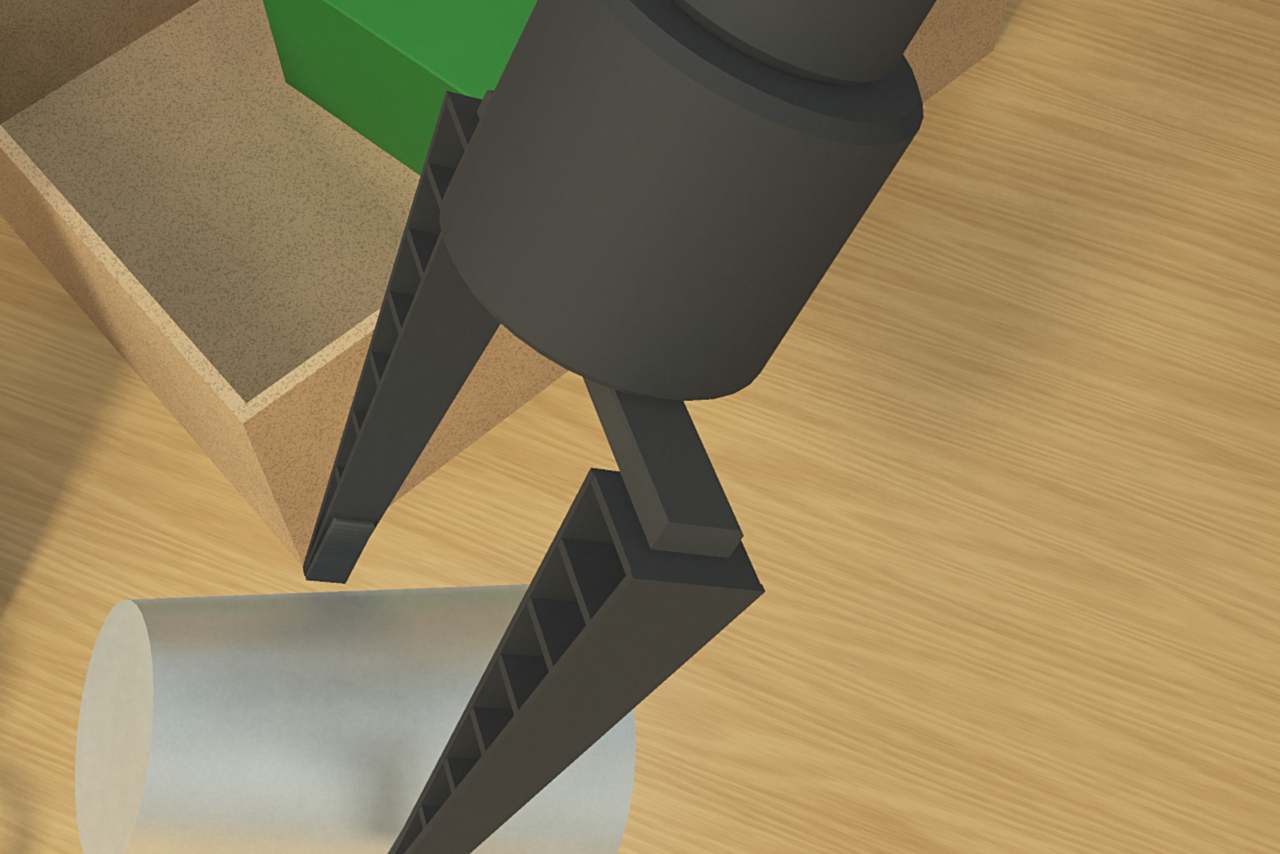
> How far is it from the cup at pixel (307,726) over to pixel (261,649)? A rough figure will do.
2 centimeters
> what's the real distance pixel (42,702) to pixel (913,298)
A rough figure will do.
37 centimeters
> How far off is pixel (986,780) from whoever took this picture? A rough figure will do.
64 centimeters
> Please tell me the depth of the cup at pixel (307,726) as seen from the camera. A rough figure will do.
34 centimeters
